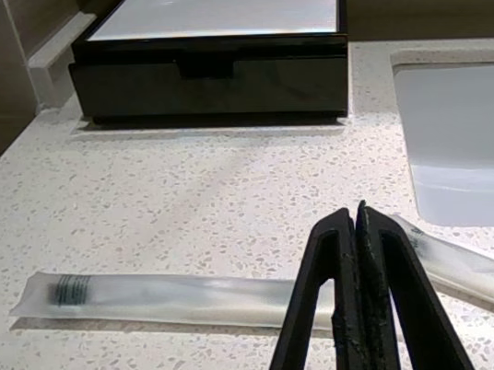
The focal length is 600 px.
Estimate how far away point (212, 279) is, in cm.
32.3
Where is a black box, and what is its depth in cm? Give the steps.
Location: (270, 78)
Opposite edges: (73, 51), (345, 38)
Size in the image = sqrt((345 - 73)**2 + (51 - 38)**2) = 272 px
True size ~ 20.9 cm
Distance from the camera = focal length * true size / size in the image = 600 * 20.9 / 272 = 46.1 cm
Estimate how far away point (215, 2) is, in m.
0.52
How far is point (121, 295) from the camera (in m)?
0.32
